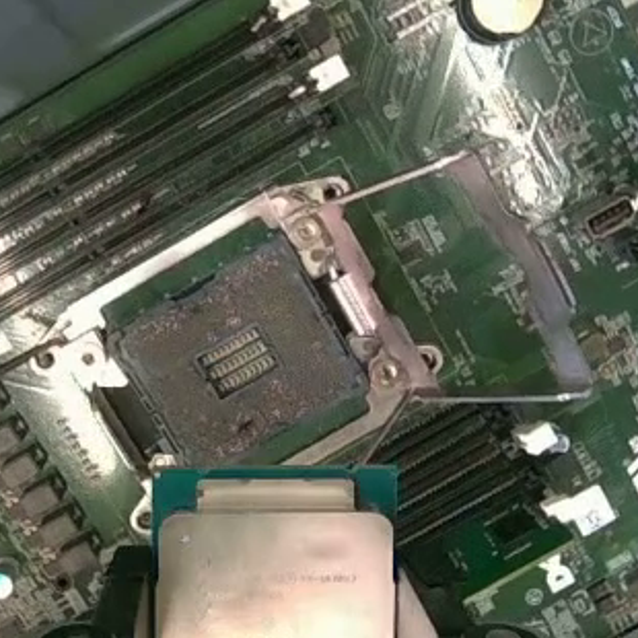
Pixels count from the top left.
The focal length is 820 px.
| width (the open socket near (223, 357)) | 6.8cm |
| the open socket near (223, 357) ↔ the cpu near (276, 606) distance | 9.4cm |
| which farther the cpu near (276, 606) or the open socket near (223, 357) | the open socket |
